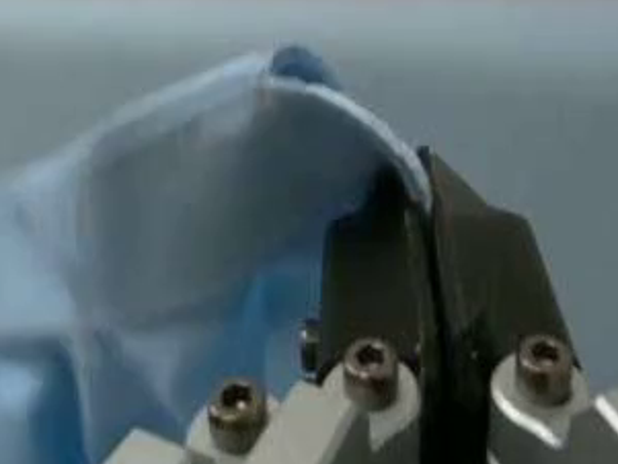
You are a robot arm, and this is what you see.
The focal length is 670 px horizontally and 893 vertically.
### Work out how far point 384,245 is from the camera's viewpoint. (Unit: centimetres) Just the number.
12.4

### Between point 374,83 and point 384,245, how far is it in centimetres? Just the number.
44.8

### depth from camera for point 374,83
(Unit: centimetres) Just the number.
56.0

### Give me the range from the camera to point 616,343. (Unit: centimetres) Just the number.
51.3

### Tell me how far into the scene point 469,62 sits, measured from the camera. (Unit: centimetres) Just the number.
51.9

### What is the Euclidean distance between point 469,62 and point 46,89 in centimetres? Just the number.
51.1

